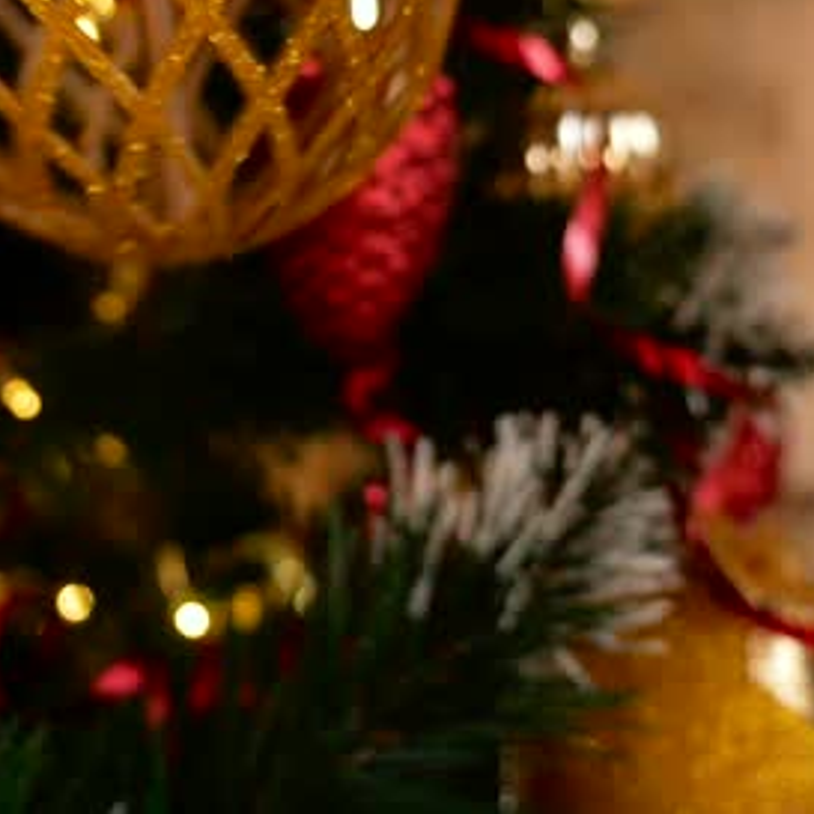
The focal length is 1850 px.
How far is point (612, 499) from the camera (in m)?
0.496
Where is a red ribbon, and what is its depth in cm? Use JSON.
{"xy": [687, 371], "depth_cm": 54.7}
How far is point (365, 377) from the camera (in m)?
0.568
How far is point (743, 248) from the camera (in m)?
0.624
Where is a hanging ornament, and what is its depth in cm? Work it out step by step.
Location: (374, 240)
Edges: (317, 344), (451, 87)
Size in the image = sqrt((451 - 317)**2 + (344 - 87)**2) = 290 px
Real size ~ 8.5 cm
Distance = focal length * real size / size in the image = 1850 * 8.5 / 290 = 54.2 cm
